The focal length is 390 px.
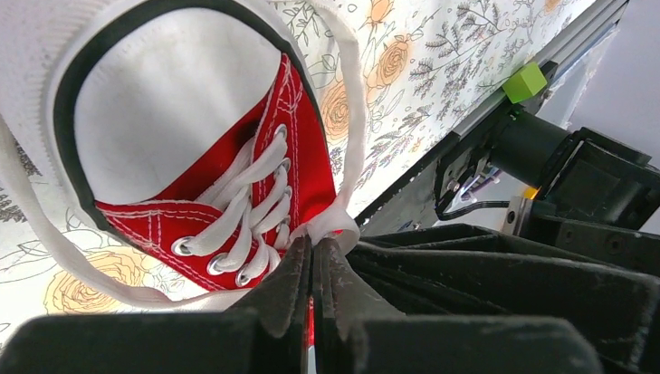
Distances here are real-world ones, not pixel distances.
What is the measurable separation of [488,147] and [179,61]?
0.37 m

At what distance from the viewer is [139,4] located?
0.08 m

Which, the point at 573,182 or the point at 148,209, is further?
the point at 573,182

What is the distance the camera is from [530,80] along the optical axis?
374mm

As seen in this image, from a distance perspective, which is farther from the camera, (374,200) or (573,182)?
(573,182)

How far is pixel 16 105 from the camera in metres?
0.08

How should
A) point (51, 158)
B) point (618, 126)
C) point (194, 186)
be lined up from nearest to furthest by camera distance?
point (51, 158), point (194, 186), point (618, 126)

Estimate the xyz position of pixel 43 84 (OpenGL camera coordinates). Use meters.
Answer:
(-0.055, 0.020, -0.074)

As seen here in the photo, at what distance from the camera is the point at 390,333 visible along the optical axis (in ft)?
0.10

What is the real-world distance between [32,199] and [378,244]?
0.415 feet

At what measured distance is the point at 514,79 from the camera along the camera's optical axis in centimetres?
37.4

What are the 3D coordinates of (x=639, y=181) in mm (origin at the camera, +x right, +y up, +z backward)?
(246, 4, -311)

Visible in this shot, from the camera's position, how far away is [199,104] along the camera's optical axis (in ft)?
0.32

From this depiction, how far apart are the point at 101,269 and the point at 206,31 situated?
0.392 ft

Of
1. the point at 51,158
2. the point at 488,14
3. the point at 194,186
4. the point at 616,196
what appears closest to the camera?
the point at 51,158

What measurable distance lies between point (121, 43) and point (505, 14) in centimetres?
29.9

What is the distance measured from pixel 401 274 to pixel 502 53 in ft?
0.89

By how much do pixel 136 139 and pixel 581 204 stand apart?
0.36 meters

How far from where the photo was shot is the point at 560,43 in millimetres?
430

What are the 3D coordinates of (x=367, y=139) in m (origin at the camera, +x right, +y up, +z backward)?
(0.024, 0.030, -0.254)

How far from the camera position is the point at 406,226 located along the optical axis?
0.39 m

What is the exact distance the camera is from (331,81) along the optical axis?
199 millimetres

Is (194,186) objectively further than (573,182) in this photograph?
No
